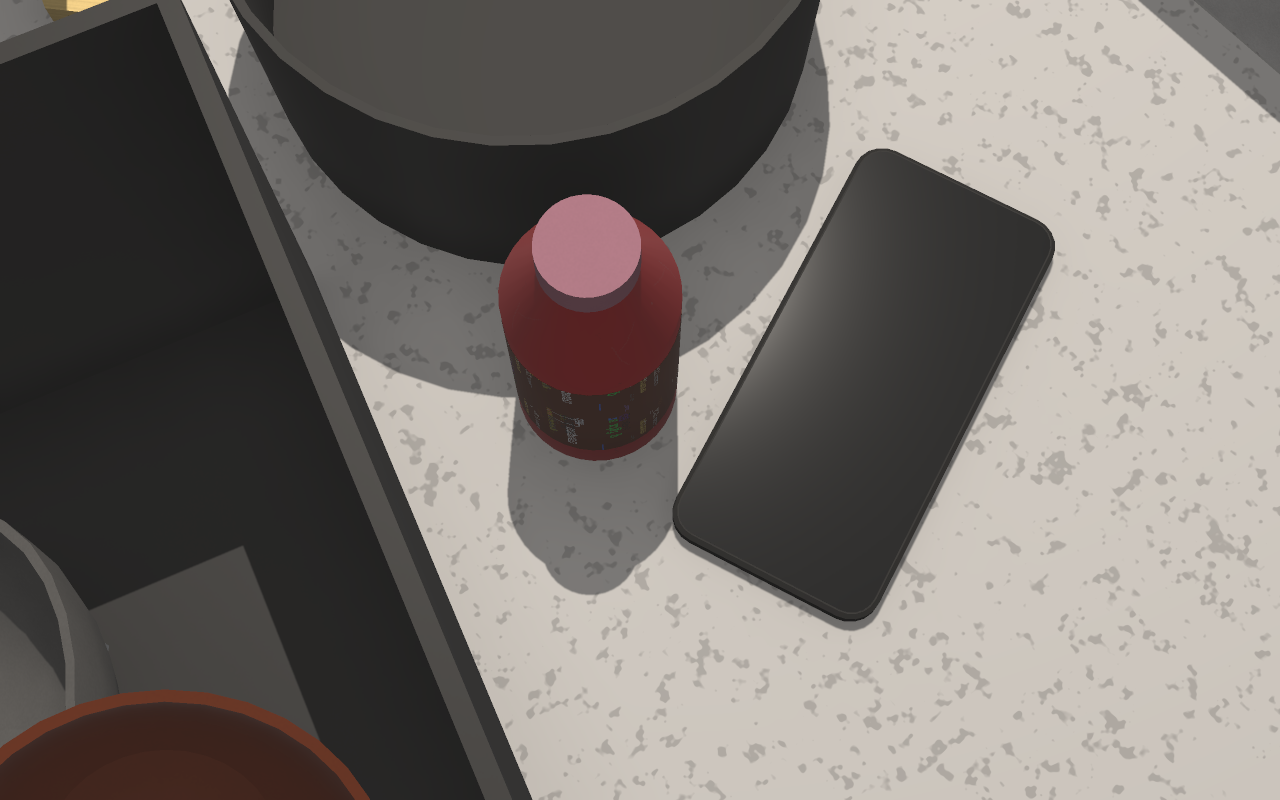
- farther object (the phone at <864, 384> | the bottle at <592, 328>): the phone
- farther object (the surface at <151, 157> | the surface at <686, 191>): the surface at <686, 191>
- farther object (the surface at <366, 398> | the surface at <207, 756>): the surface at <366, 398>
- line length the phone at <864, 384> to the bottle at <592, 328>: 14.0 cm
- the surface at <688, 481> depth value: 67.5 cm
- estimated 3D distance, the surface at <686, 191> to the surface at <207, 756>: 25.8 cm
- the surface at <294, 163> depth (from camera): 71.4 cm
- the surface at <65, 342> range from camera: 65.4 cm
